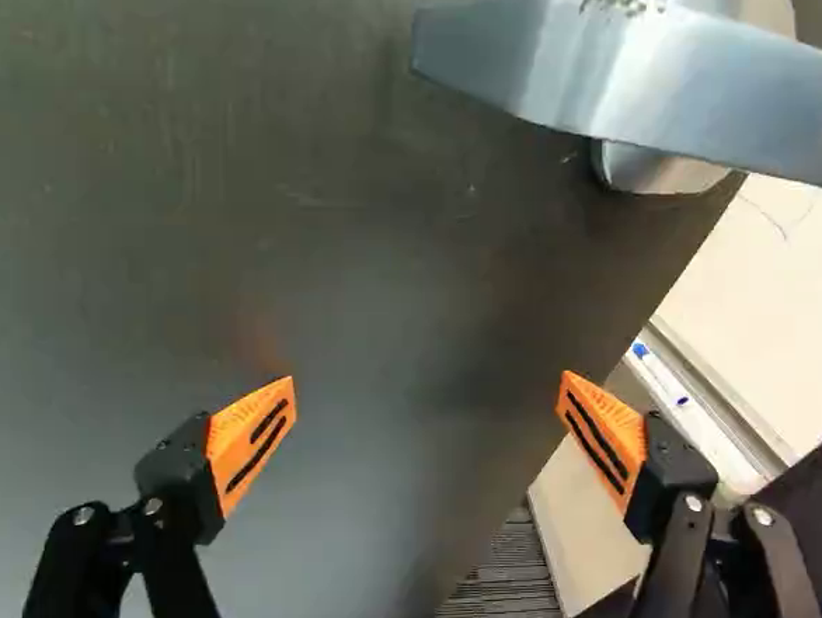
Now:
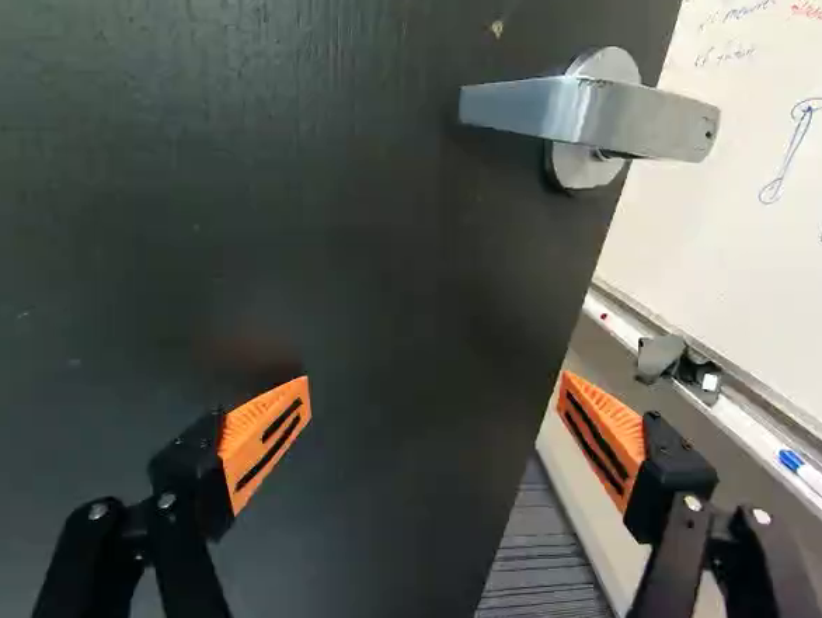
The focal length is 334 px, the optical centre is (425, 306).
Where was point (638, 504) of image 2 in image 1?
on the gripper
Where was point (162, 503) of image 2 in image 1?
on the gripper
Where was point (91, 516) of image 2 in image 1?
on the gripper
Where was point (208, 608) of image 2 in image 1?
on the gripper
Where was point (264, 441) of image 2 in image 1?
on the gripper
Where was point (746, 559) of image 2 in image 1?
on the gripper
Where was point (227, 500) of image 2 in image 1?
on the gripper
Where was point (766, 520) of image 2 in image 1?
on the gripper
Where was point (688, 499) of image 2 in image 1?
on the gripper
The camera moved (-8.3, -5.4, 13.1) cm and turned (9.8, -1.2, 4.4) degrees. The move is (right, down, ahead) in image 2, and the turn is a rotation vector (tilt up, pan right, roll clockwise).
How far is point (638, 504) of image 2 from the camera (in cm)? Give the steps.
Match in image 1: it moves with the camera, so can't triangulate
Estimated depth ≈ 11.4 cm
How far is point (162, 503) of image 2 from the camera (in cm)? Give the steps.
Match in image 1: it moves with the camera, so can't triangulate
Estimated depth ≈ 9.9 cm
